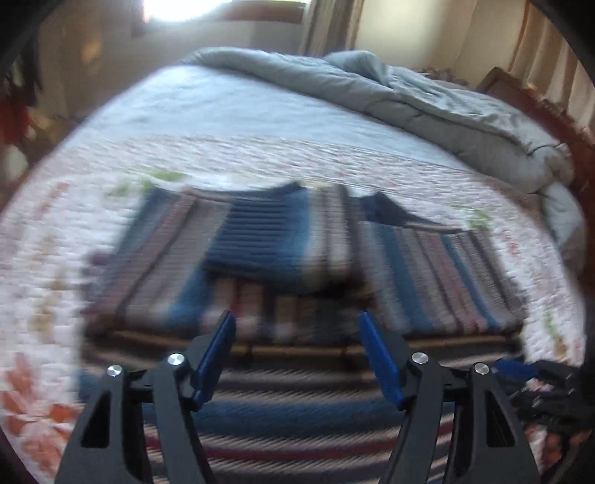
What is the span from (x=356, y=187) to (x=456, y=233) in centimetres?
18.3

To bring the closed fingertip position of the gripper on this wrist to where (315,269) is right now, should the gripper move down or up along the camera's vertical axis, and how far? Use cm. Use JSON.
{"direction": "up", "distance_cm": 2.2}

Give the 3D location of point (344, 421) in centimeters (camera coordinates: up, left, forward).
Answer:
(-12.9, -3.6, 13.8)

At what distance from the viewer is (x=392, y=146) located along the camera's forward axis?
1.628ft

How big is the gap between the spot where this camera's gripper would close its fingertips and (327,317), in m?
0.05

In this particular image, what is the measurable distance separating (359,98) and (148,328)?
31.35 inches

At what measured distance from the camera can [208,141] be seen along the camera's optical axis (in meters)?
0.39

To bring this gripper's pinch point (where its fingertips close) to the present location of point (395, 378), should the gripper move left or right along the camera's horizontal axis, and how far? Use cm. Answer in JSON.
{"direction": "right", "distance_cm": 3.5}

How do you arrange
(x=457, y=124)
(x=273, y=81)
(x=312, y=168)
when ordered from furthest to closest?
(x=273, y=81), (x=457, y=124), (x=312, y=168)

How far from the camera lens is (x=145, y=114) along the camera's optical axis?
1.515ft

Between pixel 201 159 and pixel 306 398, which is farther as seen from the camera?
pixel 201 159

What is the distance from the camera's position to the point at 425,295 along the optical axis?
0.687ft

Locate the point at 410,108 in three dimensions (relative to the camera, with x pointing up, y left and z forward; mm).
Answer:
(457, -357, 551)

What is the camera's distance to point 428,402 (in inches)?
2.01

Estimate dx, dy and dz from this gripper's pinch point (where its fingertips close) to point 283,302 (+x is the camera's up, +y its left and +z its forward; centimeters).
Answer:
(-0.4, 1.1, 4.7)

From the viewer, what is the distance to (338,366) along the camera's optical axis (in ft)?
0.54

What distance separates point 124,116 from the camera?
0.45 m

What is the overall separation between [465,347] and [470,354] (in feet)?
0.04

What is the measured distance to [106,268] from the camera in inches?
6.60

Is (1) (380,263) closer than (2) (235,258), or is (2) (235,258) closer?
(2) (235,258)

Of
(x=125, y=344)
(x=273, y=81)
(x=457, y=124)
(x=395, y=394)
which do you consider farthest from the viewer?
(x=273, y=81)

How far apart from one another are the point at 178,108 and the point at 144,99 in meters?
0.23

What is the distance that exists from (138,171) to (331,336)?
37.8 centimetres

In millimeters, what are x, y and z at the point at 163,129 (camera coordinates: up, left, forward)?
(290, 315, 411)

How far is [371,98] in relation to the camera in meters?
0.59

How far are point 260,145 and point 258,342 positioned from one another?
0.37m
